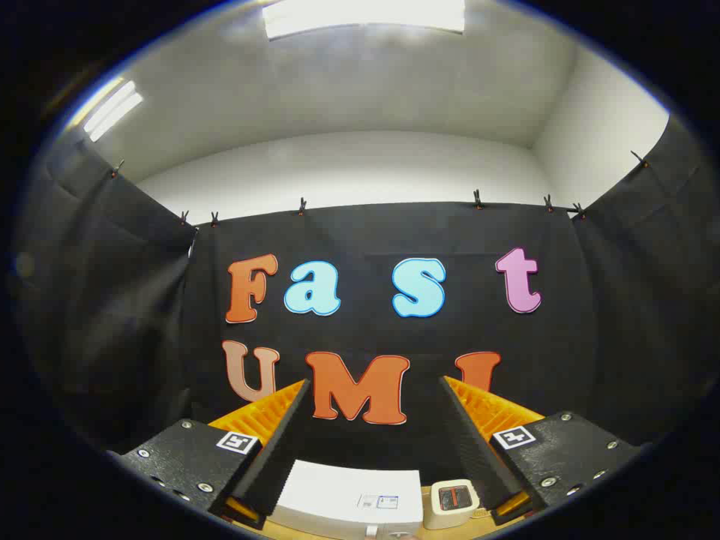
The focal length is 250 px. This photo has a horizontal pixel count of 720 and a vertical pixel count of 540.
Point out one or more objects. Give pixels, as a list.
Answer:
- wooden table (477, 525)
- microwave (349, 499)
- booth wall (604, 330)

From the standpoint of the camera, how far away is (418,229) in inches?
35.08

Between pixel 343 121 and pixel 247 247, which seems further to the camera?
pixel 343 121

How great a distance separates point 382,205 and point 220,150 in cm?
220.3

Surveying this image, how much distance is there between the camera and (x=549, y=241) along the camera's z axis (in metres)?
0.768

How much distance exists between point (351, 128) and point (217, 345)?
2.223m

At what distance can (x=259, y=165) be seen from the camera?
1891mm

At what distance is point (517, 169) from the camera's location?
1.723 meters

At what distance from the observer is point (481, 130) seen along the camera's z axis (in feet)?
5.945

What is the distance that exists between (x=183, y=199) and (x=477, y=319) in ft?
8.635

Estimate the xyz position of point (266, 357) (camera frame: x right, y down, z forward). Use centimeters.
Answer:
(-34.8, 36.4, 80.7)

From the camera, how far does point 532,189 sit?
5.372 feet

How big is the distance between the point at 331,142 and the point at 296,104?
544 mm

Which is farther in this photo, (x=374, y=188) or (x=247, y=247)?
(x=374, y=188)

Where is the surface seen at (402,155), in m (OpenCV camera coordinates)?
(0.337, -1.092, 1.813)

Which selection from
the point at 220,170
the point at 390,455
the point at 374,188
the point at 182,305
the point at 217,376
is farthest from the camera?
the point at 220,170

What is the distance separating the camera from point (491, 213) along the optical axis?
863 millimetres

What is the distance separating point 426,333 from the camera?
0.734 meters
